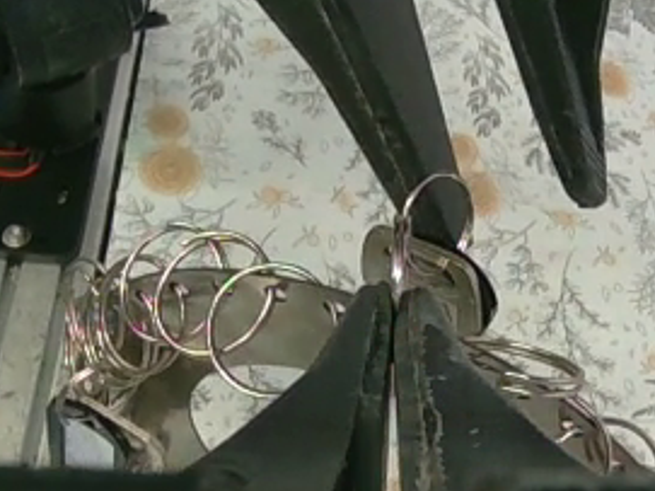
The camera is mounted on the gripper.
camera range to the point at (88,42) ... 50.8 centimetres
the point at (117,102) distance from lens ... 63.4 centimetres
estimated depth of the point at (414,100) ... 18.1 centimetres
